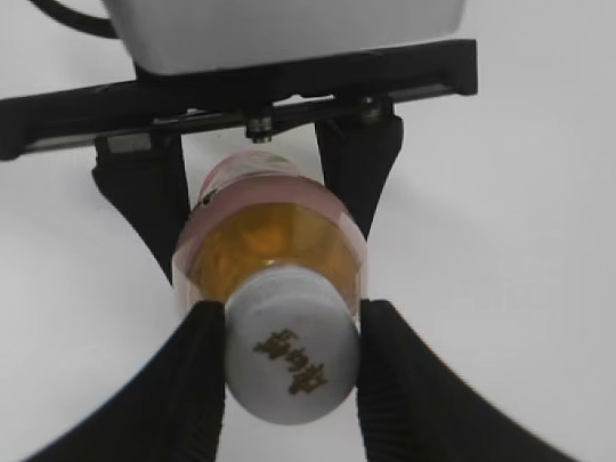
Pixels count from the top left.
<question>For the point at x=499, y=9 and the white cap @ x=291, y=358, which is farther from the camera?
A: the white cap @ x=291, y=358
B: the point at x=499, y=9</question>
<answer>B</answer>
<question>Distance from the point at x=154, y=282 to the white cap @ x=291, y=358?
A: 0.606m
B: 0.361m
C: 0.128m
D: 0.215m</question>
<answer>D</answer>
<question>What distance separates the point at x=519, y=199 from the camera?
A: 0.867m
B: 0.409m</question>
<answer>B</answer>
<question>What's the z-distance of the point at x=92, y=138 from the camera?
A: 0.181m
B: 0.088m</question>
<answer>A</answer>
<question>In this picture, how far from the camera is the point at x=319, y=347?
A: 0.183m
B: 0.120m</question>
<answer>B</answer>
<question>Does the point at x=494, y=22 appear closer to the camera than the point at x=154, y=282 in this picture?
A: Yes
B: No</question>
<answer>B</answer>
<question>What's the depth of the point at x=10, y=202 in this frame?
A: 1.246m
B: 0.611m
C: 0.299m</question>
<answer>C</answer>
